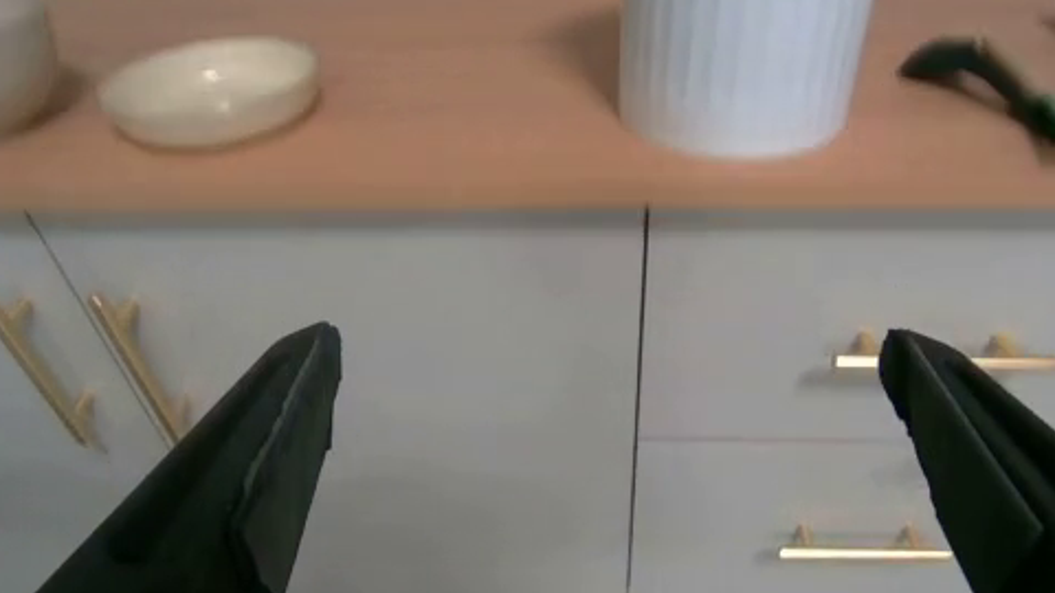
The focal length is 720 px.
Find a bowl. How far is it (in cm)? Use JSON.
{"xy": [187, 110], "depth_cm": 36.9}
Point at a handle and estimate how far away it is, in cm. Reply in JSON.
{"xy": [7, 321], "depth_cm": 43.8}
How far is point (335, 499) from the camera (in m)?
0.568
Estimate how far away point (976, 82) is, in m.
0.413
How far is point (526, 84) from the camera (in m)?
0.420
